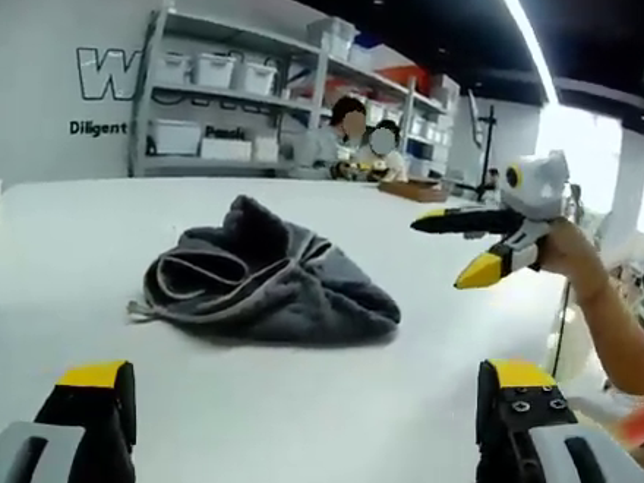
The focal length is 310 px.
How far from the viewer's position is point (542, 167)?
26.1cm

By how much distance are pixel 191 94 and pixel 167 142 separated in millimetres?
639

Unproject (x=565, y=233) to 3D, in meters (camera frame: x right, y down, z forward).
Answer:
(0.278, -0.006, 0.273)

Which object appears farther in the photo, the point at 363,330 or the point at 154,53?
the point at 154,53

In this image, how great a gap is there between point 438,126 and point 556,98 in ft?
7.860

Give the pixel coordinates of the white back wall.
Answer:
(51, 40)

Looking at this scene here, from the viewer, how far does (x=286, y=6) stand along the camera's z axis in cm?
264.6

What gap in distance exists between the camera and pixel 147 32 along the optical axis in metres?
1.886

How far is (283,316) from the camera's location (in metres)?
0.300

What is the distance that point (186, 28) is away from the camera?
187.7 centimetres

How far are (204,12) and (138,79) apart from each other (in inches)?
35.13

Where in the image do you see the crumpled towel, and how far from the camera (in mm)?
(268, 284), 308 mm

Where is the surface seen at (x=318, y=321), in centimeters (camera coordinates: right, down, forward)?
(-0.3, 8.1, 30.9)

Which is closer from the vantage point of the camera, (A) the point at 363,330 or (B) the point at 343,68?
(A) the point at 363,330

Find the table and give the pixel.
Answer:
(6,316)

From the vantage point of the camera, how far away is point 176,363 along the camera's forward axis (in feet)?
0.763

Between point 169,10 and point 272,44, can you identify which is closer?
point 169,10

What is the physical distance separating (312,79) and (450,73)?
3.085 meters

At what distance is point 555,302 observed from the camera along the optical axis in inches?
18.63

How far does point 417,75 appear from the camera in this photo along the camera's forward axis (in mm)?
4259
